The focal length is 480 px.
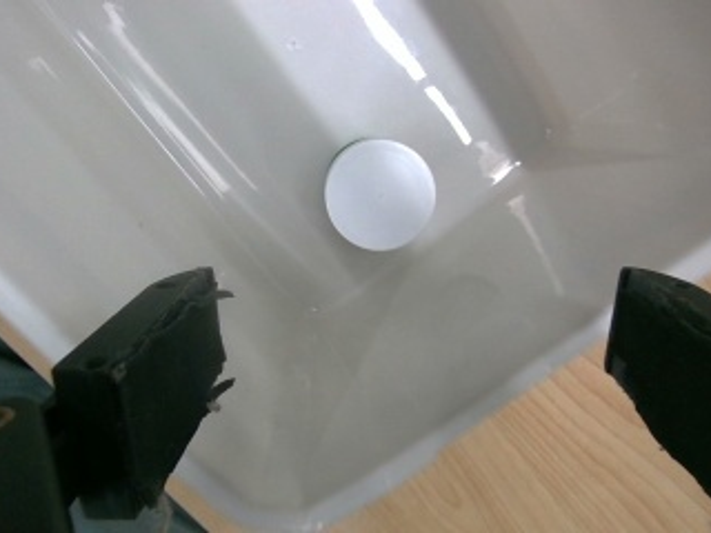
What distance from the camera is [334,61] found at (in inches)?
8.50

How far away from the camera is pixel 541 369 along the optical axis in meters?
0.117

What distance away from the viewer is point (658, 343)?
0.077 metres

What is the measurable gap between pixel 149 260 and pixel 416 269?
0.365 ft

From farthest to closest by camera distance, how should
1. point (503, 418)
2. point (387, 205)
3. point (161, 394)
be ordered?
point (503, 418) → point (387, 205) → point (161, 394)

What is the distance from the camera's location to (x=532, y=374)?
0.385ft

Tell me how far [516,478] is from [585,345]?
0.197 m

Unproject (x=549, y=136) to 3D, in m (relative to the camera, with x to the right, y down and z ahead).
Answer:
(0.092, -0.061, 0.224)

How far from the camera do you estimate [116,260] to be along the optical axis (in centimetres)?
15.1

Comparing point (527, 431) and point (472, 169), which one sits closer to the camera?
point (472, 169)

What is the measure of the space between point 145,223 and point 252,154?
64mm

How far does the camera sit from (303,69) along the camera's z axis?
0.216m

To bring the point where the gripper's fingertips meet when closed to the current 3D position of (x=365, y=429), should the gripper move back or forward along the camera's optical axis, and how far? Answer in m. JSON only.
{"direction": "forward", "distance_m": 0.029}

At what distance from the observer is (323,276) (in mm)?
241

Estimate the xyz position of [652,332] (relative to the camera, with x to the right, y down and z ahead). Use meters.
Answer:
(0.050, 0.011, 0.078)

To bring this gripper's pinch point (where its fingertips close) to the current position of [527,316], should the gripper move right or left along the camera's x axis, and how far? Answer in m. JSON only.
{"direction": "right", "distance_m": 0.036}

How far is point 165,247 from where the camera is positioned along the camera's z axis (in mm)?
184

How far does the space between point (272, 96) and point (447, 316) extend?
12.8cm

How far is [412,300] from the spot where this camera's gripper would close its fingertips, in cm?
8.4

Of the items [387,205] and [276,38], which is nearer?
[387,205]

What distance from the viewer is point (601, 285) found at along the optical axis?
0.112 metres

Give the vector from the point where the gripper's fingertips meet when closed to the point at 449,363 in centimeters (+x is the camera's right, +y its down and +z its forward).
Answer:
(1.5, 2.2, 3.0)

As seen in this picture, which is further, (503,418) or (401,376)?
(503,418)

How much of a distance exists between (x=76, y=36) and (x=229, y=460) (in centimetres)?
19.0

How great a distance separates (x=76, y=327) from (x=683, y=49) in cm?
17.9

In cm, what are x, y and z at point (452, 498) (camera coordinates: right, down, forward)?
(5.7, 13.6, 28.0)

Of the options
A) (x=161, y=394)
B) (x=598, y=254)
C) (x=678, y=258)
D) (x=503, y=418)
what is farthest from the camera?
(x=503, y=418)
